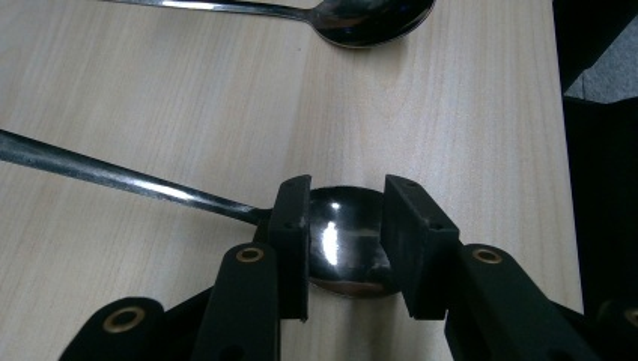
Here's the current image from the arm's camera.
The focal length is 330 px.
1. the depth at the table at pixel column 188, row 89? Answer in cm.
In this image, the depth of the table at pixel column 188, row 89 is roughly 13.6 centimeters.
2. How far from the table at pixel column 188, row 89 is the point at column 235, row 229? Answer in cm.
As the crow flies, the point at column 235, row 229 to the table at pixel column 188, row 89 is 6.3 centimeters.
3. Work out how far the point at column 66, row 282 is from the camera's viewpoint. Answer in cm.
From the lens, the point at column 66, row 282 is about 11.2 centimeters away.
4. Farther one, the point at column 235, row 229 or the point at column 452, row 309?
In terms of distance to the camera, between the point at column 235, row 229 and the point at column 452, row 309 the larger belongs to the point at column 235, row 229.
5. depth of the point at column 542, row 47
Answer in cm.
The point at column 542, row 47 is at a depth of 14.1 centimeters.
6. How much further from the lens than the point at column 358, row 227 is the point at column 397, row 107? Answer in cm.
Relative to the camera, the point at column 397, row 107 is deeper than the point at column 358, row 227 by 3.6 centimeters.
